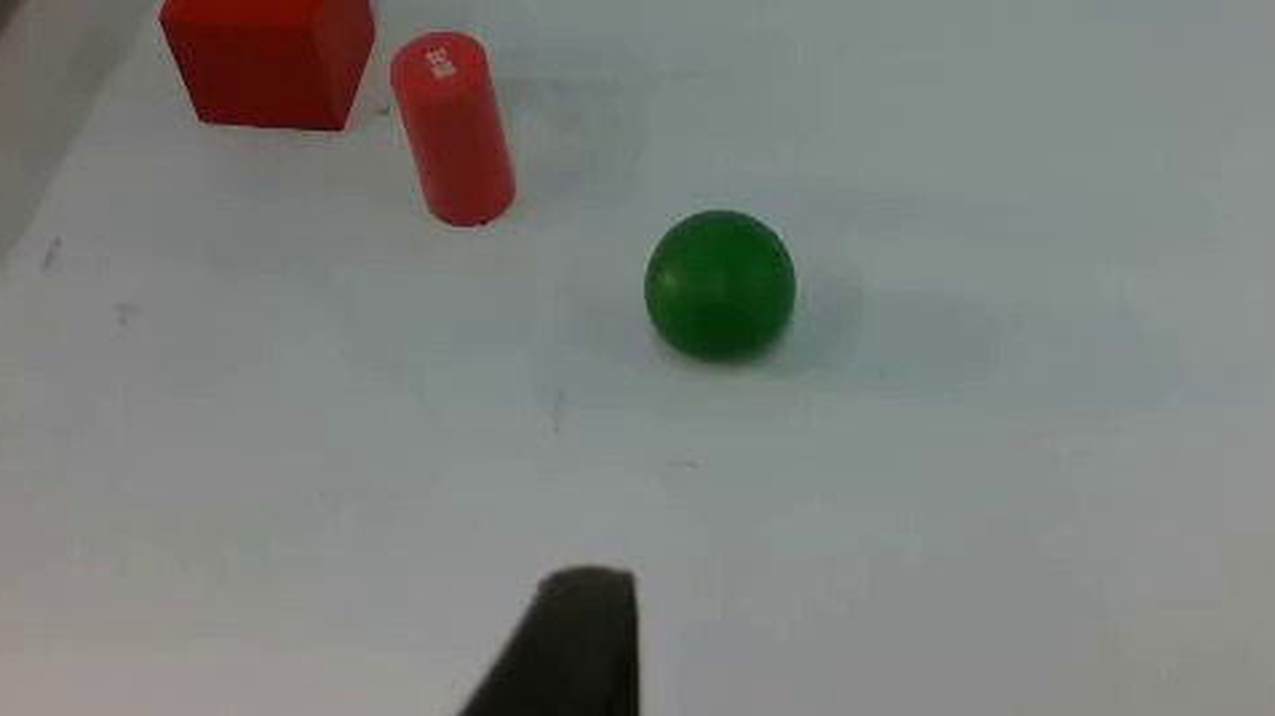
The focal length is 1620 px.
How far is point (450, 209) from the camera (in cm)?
49.7
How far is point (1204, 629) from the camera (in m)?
0.40
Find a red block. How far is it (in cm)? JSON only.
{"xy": [265, 12], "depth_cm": 50.0}
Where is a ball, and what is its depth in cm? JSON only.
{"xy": [717, 284], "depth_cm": 44.4}
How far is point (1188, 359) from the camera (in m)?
0.46
